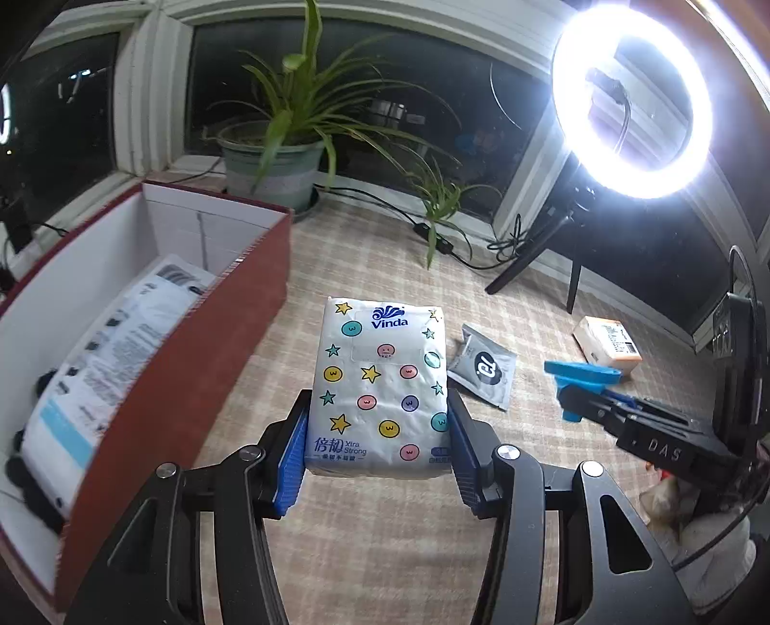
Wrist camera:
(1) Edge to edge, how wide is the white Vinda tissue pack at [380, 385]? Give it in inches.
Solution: It measures about 1.9in.
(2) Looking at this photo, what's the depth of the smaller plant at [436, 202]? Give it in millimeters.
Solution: The depth is 362mm.
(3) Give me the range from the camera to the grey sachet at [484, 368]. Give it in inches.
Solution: About 11.1in.
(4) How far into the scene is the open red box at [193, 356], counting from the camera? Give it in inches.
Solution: Somewhere near 5.3in.
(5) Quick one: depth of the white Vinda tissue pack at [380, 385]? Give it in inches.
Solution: Looks like 4.0in.
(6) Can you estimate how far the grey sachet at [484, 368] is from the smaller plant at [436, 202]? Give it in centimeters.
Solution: Somewhere around 22.4cm.
